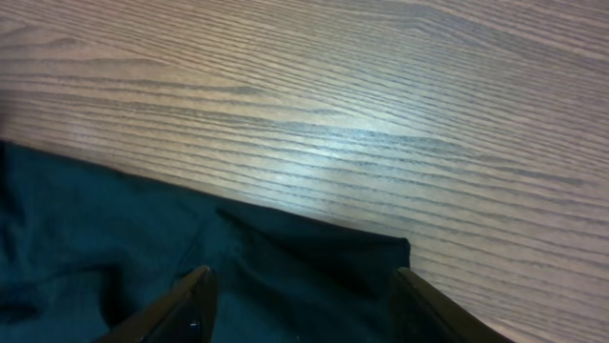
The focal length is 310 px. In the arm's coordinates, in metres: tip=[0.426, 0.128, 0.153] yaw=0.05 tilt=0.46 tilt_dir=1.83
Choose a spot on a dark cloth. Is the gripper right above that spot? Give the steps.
Dark cloth: at (108, 232)
Going straight down, the gripper lands at: (322, 217)
Error right in the picture ≈ -0.190 m
Error up in the picture ≈ -0.018 m
Picture right, in the arm's axes = (cos(yaw), sin(yaw)) = (cos(0.05), sin(0.05)) = (0.999, 0.050)
Picture up, in the arm's axes = (-sin(yaw), cos(yaw)) = (-0.050, 0.999)
Move = error right × picture right + error up × picture up = -0.190 × (0.999, 0.050) + (-0.018) × (-0.050, 0.999) = (-0.189, -0.027) m
Goal = tip + move = (0.426, 0.128) + (-0.189, -0.027) = (0.237, 0.101) m
Distance to move = √((-0.189)² + (-0.027)²) = 0.191 m
Lined up (within 0.02 m)? 0.191 ≥ 0.02, so no
